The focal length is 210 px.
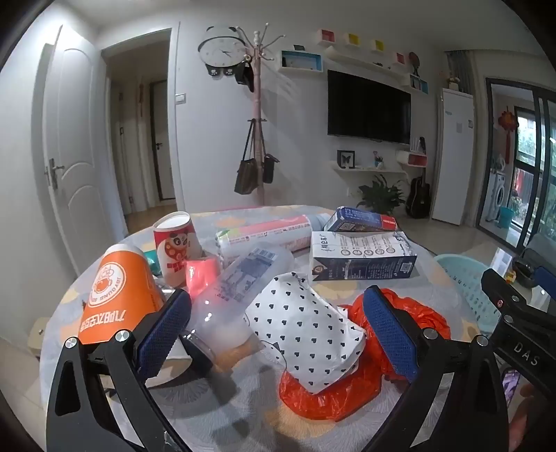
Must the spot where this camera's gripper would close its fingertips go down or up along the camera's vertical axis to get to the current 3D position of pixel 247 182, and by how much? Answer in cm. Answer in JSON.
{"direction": "up", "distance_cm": 36.8}

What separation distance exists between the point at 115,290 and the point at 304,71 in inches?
76.27

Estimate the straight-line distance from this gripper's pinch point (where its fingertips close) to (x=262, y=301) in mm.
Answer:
28

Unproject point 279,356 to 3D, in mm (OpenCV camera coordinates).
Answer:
(1, 89, 132)

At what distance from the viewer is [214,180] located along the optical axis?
5.498 ft

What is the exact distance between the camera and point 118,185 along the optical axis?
2.383 metres

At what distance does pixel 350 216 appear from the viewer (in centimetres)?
24.6

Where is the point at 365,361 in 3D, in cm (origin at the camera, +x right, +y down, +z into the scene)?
(6.4, 9.5, 12.6)

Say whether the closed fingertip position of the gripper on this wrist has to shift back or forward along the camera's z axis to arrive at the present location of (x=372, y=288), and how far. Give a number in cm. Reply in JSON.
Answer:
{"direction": "back", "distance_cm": 3.1}

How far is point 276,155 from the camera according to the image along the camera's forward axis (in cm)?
173.1

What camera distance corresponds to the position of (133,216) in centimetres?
253.4

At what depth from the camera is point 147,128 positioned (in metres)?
2.426

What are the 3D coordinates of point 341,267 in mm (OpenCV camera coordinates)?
(73, 41, 235)

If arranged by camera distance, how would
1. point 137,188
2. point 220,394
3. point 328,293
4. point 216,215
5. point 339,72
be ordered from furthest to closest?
point 137,188, point 339,72, point 216,215, point 328,293, point 220,394

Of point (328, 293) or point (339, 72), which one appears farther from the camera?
point (339, 72)

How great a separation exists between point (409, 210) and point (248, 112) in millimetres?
2104

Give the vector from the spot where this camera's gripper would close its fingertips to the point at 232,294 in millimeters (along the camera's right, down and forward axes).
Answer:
(-37, 18, 40)

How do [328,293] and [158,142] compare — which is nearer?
[328,293]

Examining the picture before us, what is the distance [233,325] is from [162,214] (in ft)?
9.361

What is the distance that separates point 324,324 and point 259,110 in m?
1.514

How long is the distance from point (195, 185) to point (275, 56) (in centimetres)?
129.0

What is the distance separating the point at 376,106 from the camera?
64.43 inches

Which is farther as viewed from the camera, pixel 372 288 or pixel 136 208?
pixel 136 208

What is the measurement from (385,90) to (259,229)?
219.1cm

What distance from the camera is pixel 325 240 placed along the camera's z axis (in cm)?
25.4

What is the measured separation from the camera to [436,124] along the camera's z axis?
1.911 m

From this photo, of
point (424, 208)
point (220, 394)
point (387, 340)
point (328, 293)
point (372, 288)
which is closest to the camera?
point (387, 340)
